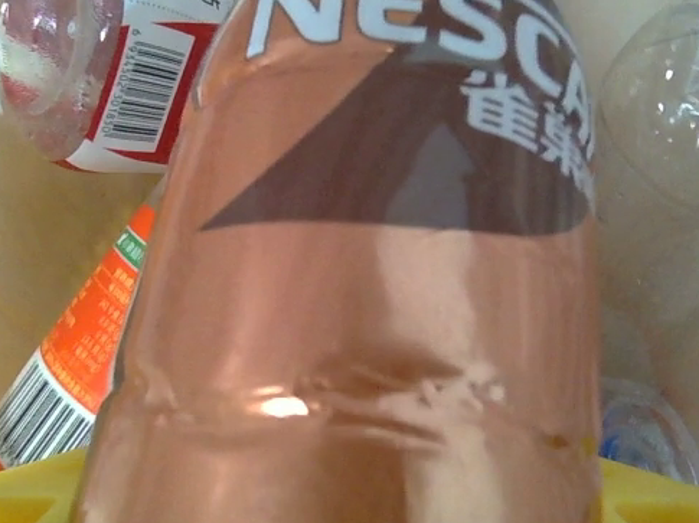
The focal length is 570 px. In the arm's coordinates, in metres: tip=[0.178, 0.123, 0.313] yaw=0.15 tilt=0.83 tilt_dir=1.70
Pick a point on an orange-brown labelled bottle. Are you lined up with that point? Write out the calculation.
Orange-brown labelled bottle: at (353, 408)
Spot straight below the gripper: (334, 465)
Gap right in the picture ≈ 0.000 m
Gap up in the picture ≈ 0.003 m
Picture right, in the arm's axes = (cos(yaw), sin(yaw)) = (cos(0.15), sin(0.15)) = (0.989, 0.149)
Picture up, in the arm's axes = (-sin(yaw), cos(yaw)) = (-0.149, 0.989)
Move = gap right · picture right + gap up · picture up = 0.000 · (0.989, 0.149) + 0.003 · (-0.149, 0.989) = (0.000, 0.003) m
Goal = tip + move = (0.178, 0.123) + (0.000, 0.003) = (0.178, 0.126) m
Distance to move = √(0.000² + 0.003²) = 0.003 m
Lined up (within 0.02 m)? 0.003 < 0.02, so yes
